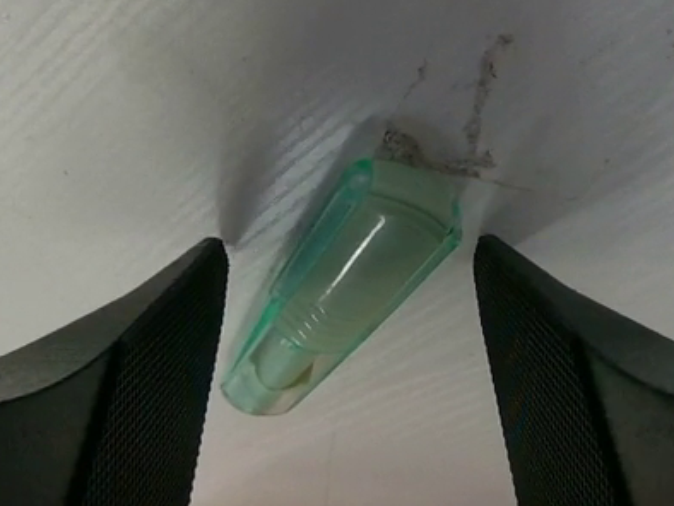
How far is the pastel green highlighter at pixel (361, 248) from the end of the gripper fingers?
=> 13 mm.
